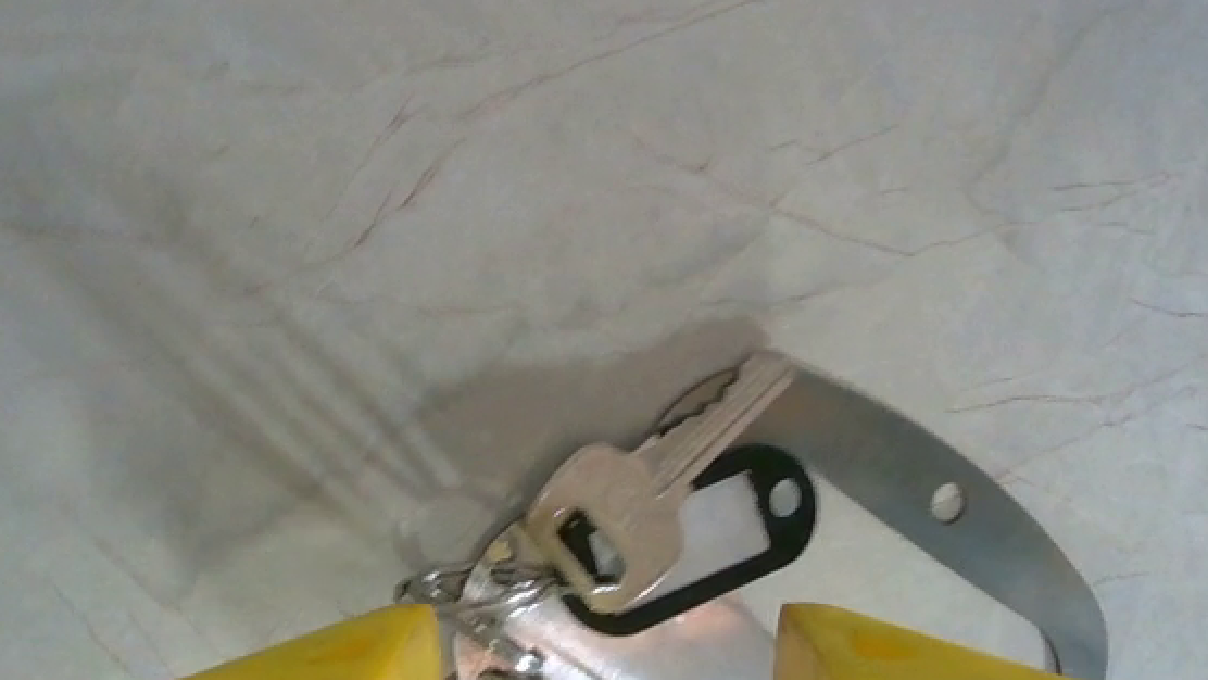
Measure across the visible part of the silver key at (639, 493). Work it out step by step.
Actual span ≈ 5.3 cm
Edges: (561, 572), (779, 354)
Span in pixels = √((779 − 561)² + (572 − 354)²) = 308 px
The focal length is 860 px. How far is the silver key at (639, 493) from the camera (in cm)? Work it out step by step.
Depth = focal length × actual span / span in pixels = 860 × 5.3 / 308 = 14.8 cm
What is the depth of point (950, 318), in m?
0.162
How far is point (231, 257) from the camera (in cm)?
12.0
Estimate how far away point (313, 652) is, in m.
0.079
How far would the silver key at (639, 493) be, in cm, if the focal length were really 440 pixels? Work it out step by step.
Depth = focal length × actual span / span in pixels = 440 × 5.3 / 308 = 7.6 cm
